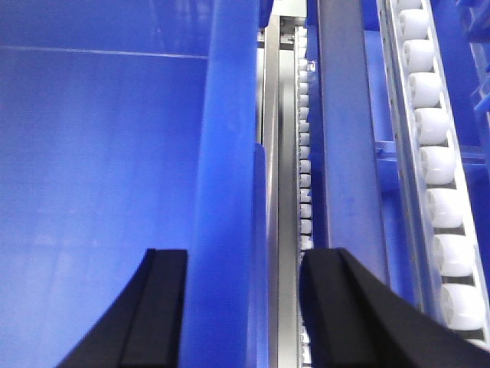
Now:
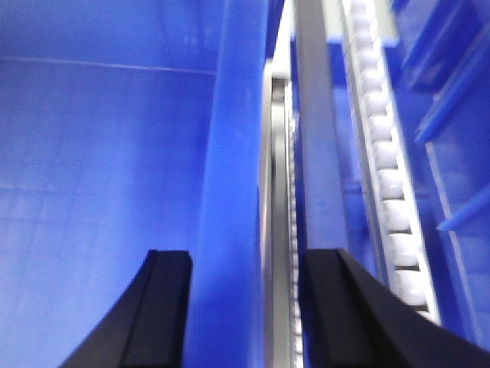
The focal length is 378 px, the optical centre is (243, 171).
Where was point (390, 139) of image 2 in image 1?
[437, 105]
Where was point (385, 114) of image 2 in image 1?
[432, 70]
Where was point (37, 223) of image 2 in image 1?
out of view
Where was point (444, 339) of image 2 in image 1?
on the gripper
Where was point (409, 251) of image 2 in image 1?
[461, 261]
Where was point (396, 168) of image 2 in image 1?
[445, 144]
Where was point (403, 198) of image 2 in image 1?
[454, 187]
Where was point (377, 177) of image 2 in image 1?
[420, 157]
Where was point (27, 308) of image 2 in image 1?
out of view
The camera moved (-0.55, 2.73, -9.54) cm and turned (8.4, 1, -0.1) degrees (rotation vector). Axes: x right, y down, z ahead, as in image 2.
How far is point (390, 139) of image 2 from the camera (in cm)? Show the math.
Match in image 1: (437, 105)
Lens distortion: small
Without the rotation = (437, 105) rotated by (-8.4, -1, 0.1) degrees = (426, 162)
Shift in x = 426 − 390 = 36 px
Pixels from centre = 426 − 243 = 183 px
Depth = (focal length × move right − pixels from centre × move ahead) / shift = (378 × (-0.55) − 183 × (-9.54)) / 36 = (-207.9 − (-1745.82)) / 36 = 1537.92 / 36 = 42.7 cm
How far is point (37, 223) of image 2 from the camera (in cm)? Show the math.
Match in image 1: out of view, so can't triangulate
Depth by eye ≈ 26.6 cm
